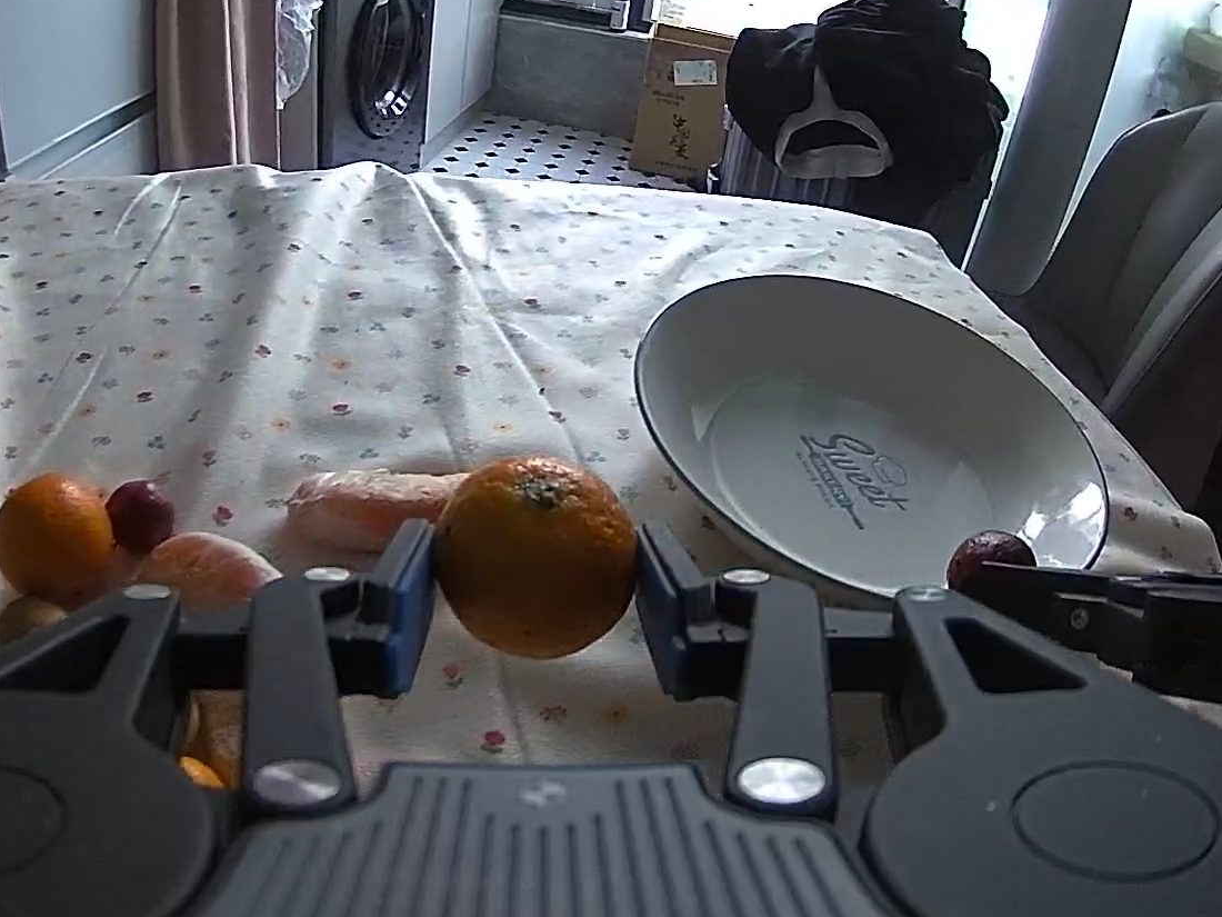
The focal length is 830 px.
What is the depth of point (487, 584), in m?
0.135
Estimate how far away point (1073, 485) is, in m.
0.296
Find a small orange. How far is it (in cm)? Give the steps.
Location: (533, 547)
Opposite edges: (530, 458), (537, 657)
Span in pixels = sqrt((537 - 530)^2 + (657 - 458)^2) = 199 px
Real span ≈ 3.5 cm
Depth = focal length * real span / span in pixels = 830 * 3.5 / 199 = 14.6 cm
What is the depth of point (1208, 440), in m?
0.938
